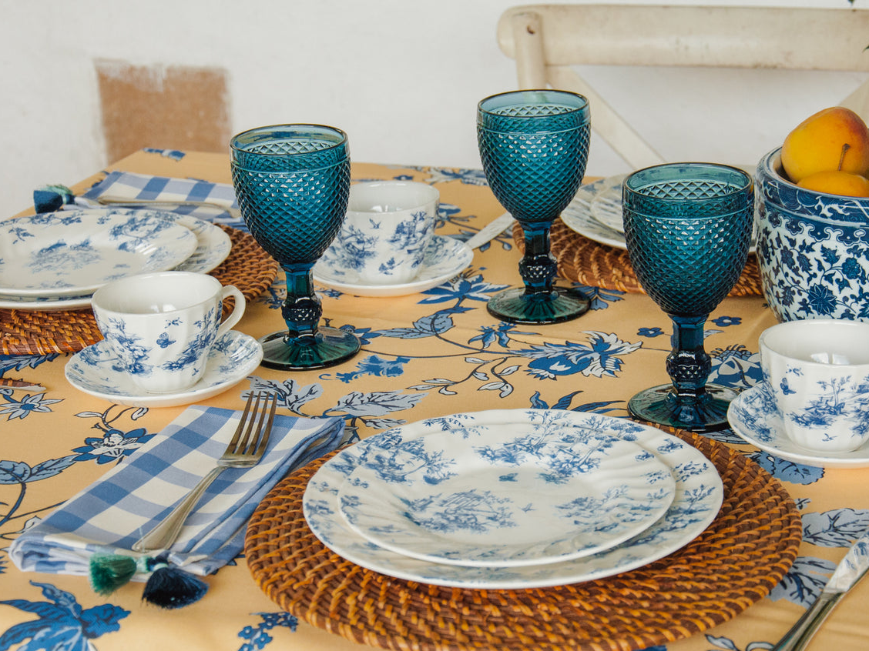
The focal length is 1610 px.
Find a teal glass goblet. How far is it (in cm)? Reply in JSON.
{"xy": [686, 275], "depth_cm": 114.0}
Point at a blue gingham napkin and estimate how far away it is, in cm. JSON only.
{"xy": [165, 485], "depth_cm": 107.6}
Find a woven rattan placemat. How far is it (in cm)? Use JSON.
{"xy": [545, 610], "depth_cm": 93.1}
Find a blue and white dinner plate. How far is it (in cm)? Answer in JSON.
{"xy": [573, 570], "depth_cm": 94.2}
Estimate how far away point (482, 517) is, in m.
1.021
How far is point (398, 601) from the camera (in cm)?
94.2
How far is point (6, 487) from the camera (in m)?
1.097
